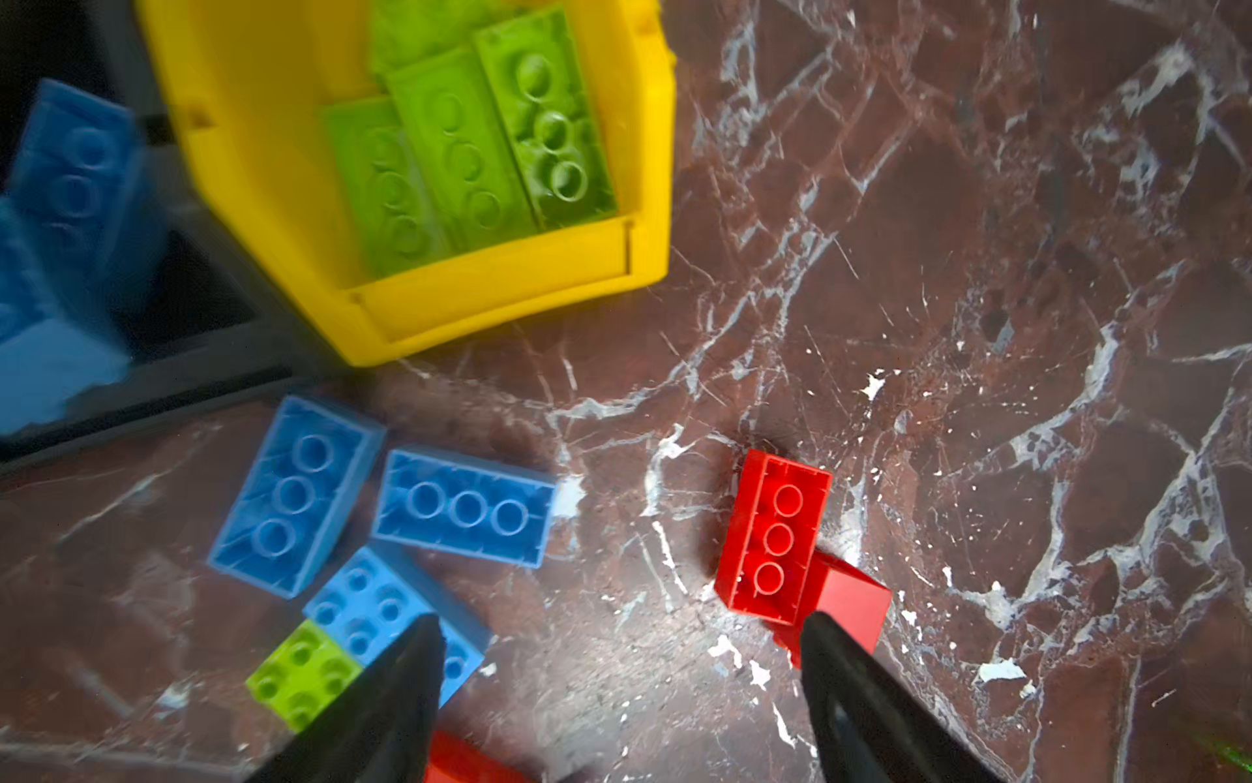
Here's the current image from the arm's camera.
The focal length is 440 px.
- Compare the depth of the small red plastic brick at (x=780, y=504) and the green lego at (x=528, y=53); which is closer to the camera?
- the green lego
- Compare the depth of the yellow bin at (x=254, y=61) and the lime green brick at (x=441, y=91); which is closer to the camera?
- the yellow bin
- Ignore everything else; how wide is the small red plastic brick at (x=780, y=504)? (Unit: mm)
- 37 millimeters
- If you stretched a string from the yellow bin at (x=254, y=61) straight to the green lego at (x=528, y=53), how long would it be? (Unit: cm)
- 7.9 centimeters
